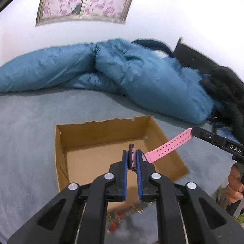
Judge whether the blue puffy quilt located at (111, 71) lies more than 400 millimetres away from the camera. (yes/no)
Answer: yes
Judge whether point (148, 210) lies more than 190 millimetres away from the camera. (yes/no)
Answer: yes
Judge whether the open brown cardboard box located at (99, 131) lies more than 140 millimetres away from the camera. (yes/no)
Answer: yes
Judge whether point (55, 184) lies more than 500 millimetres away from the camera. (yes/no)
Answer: no
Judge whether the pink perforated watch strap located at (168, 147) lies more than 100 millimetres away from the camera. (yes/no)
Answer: yes
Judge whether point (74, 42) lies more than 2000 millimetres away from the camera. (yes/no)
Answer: no
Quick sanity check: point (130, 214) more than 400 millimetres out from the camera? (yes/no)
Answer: no
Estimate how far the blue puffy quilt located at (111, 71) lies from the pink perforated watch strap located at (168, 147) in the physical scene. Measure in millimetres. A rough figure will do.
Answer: ~468 millimetres
